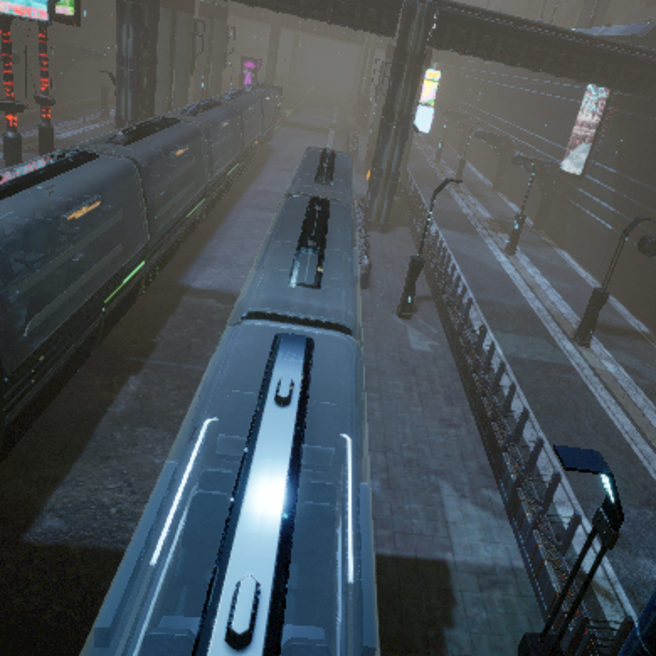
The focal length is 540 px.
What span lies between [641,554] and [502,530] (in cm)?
333

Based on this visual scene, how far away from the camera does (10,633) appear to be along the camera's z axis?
10.3 meters

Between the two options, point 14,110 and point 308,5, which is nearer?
point 14,110

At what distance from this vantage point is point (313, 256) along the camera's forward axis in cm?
1082

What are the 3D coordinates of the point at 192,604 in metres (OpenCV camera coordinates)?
(-1.42, 2.97, 6.30)

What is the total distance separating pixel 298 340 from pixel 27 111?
4373cm

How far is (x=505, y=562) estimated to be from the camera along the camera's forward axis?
37.7 feet

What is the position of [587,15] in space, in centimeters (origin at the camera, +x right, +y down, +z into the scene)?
(2193, -2632, 4128)

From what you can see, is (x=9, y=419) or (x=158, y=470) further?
(x=158, y=470)

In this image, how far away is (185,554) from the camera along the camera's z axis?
6.46 meters

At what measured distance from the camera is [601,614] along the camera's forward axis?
35.0 feet

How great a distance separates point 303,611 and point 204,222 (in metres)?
26.2

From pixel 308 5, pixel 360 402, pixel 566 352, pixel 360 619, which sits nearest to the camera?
pixel 360 619

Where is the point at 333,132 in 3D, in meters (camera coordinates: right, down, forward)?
(0.98, -24.17, 64.39)

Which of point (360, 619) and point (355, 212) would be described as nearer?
point (360, 619)

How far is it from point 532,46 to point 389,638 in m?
26.8

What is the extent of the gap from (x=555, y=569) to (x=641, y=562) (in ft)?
10.8

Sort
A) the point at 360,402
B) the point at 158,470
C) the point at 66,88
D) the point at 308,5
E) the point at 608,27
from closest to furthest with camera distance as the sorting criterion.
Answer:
the point at 158,470 < the point at 360,402 < the point at 308,5 < the point at 608,27 < the point at 66,88

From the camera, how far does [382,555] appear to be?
1126cm

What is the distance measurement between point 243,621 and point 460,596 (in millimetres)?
7969

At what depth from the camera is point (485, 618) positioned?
10.3 meters

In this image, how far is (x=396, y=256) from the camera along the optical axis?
89.5 feet

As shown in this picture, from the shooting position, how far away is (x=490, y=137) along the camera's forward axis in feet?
150
